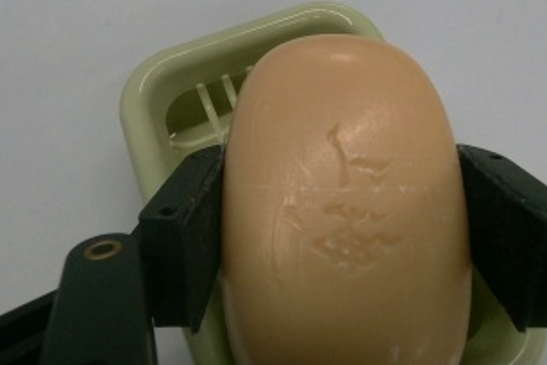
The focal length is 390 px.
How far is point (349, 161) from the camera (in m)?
0.078
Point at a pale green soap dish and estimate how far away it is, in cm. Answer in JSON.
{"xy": [183, 84], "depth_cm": 12.6}
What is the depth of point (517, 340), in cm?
7.8
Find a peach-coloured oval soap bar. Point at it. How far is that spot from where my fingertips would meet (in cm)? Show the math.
Where the fingertips would meet: pixel (333, 176), depth ~ 11.4 cm
Peach-coloured oval soap bar: pixel (345, 262), depth ~ 7.3 cm
Forward = object depth - fingertip depth = 7.3 - 11.4 = -4.1 cm
Right of the fingertips ~ -0.1 cm
Down from the fingertips ~ 1.3 cm
Distance = sqrt(forward**2 + right**2 + down**2) = sqrt((-4.1)**2 + (-0.1)**2 + 1.3**2) = 4.3 cm
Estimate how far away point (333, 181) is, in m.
0.076
